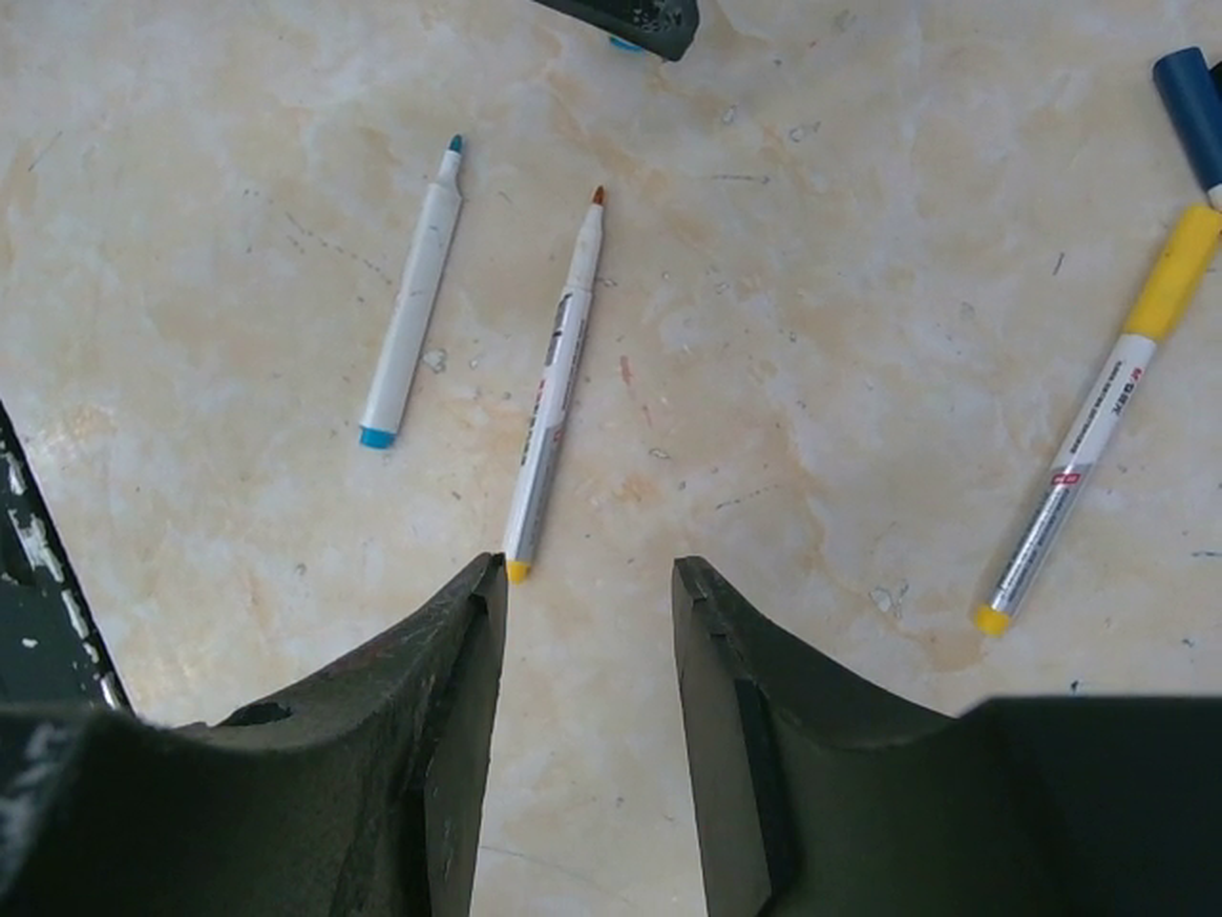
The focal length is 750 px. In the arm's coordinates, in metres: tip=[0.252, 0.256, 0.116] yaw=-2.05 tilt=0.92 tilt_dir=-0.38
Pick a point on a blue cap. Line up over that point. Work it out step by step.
Blue cap: pixel (371, 438)
Going straight down, the gripper lands at: (634, 537)
Gap right in the picture: about -0.090 m
Gap up in the picture: about 0.033 m
Picture right, in the arm's axes = (cos(yaw), sin(yaw)) = (cos(-2.05), sin(-2.05)) = (-0.461, -0.887)
Picture up, in the arm's axes = (-sin(yaw), cos(yaw)) = (0.887, -0.461)
Move = gap right * picture right + gap up * picture up = -0.090 * (-0.461, -0.887) + 0.033 * (0.887, -0.461) = (0.071, 0.065) m
New position = tip + move = (0.252, 0.256) + (0.071, 0.065) = (0.323, 0.321) m
Distance to move = sqrt(0.071^2 + 0.065^2) = 0.096 m
Lined up to begin with (within 0.02 m)? 0.096 >= 0.02, so no
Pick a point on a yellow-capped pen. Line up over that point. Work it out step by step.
Yellow-capped pen: pixel (1190, 249)
Going straight down, the gripper lands at: (634, 537)
Gap right in the picture: about 0.167 m
Gap up in the picture: about 0.088 m
Picture right, in the arm's axes = (cos(yaw), sin(yaw)) = (cos(-2.05), sin(-2.05)) = (-0.461, -0.887)
Picture up, in the arm's axes = (-sin(yaw), cos(yaw)) = (0.887, -0.461)
Move = gap right * picture right + gap up * picture up = 0.167 * (-0.461, -0.887) + 0.088 * (0.887, -0.461) = (0.001, -0.189) m
New position = tip + move = (0.252, 0.256) + (0.001, -0.189) = (0.253, 0.067) m
Distance to move = sqrt(0.001^2 + (-0.189)^2) = 0.189 m
Lined up to begin with (within 0.02 m)? 0.189 >= 0.02, so no
